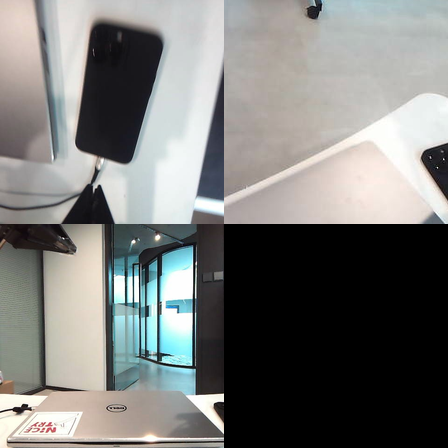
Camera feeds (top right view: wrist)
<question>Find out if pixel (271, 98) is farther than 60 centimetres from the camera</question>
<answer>Yes</answer>
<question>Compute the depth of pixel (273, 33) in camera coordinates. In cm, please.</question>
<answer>177.7 centimetres</answer>
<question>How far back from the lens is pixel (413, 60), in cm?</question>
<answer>179.9 centimetres</answer>
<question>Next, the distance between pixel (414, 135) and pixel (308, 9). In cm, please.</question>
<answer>147.9 centimetres</answer>
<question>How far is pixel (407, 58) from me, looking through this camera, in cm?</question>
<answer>180.7 centimetres</answer>
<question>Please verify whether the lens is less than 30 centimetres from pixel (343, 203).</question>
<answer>No</answer>
